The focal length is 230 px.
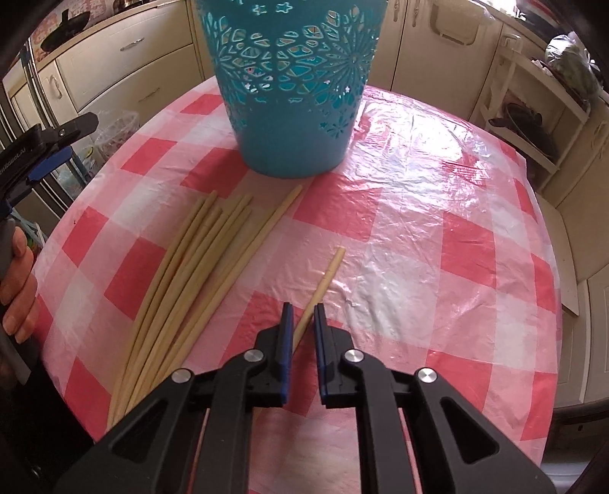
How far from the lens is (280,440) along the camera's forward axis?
3.72 inches

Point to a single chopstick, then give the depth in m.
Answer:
(323, 281), 0.141 m

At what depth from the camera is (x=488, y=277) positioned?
139mm

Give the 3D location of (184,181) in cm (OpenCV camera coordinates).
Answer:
(-10.7, -6.5, 18.2)

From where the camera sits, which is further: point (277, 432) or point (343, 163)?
point (343, 163)

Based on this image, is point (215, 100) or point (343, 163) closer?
point (343, 163)

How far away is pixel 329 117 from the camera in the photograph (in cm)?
13.5

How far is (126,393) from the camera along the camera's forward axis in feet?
0.317

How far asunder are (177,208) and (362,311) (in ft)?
0.520

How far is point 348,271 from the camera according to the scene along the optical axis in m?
0.145

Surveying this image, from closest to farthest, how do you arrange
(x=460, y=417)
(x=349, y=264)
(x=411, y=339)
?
(x=460, y=417) < (x=411, y=339) < (x=349, y=264)

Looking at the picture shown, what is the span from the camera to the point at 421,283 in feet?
0.457

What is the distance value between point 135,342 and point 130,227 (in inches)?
3.91

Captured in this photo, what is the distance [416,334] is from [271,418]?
9.5 cm

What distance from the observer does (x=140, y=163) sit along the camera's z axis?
19.8cm

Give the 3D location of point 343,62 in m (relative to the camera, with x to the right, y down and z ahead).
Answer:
(0.022, -0.108, 0.097)

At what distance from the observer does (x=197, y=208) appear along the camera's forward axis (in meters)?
0.168

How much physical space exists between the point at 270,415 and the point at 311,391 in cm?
2.7
